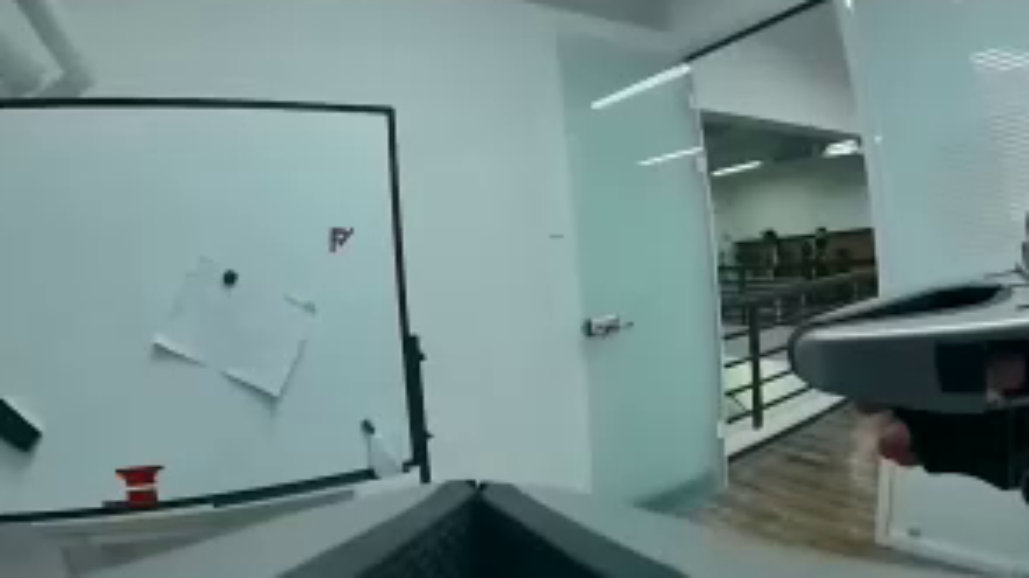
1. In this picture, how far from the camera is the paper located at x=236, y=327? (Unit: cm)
Depth: 108 cm.
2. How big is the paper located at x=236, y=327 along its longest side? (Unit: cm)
That's around 30 cm.
